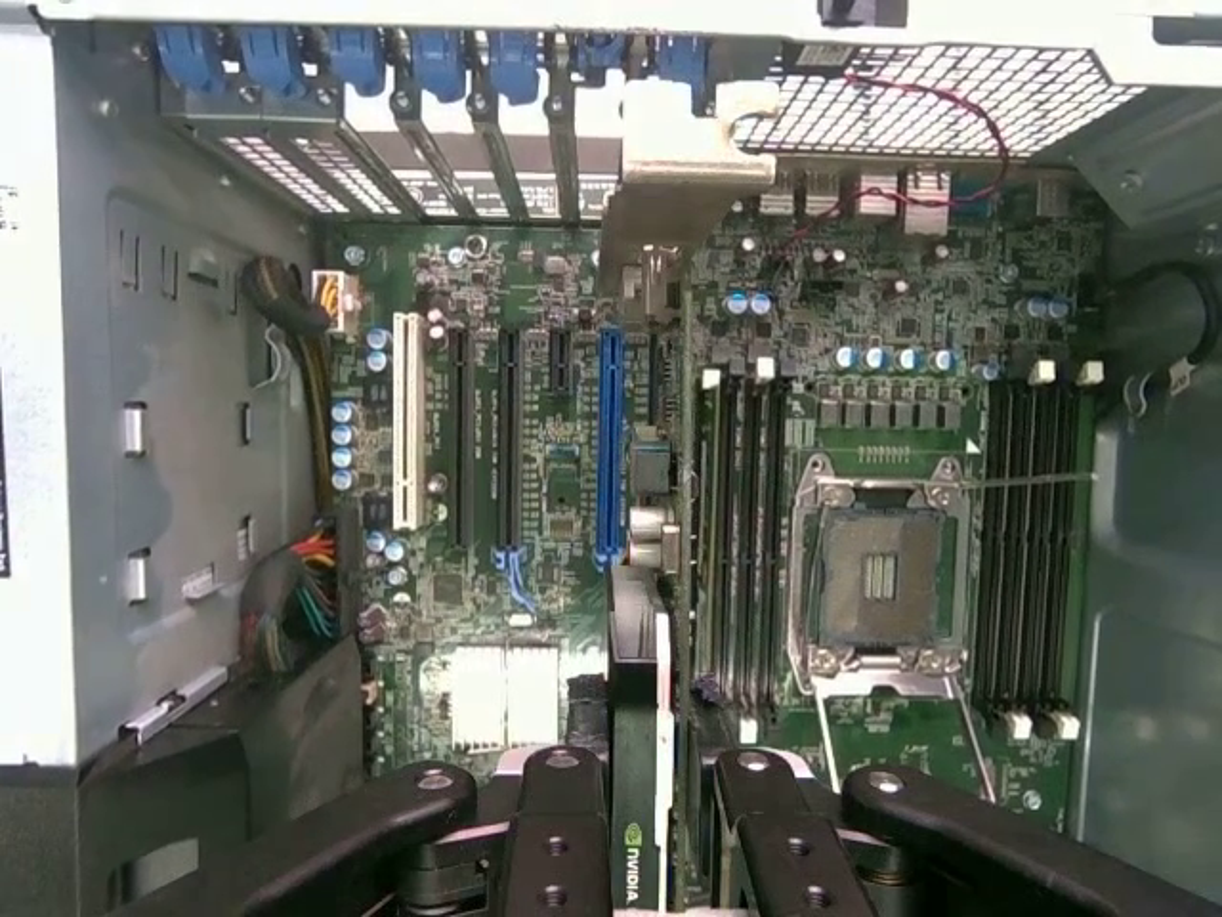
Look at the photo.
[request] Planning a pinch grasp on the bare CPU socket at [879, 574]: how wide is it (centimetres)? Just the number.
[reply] 5.2
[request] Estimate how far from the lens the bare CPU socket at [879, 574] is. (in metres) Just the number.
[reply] 0.318
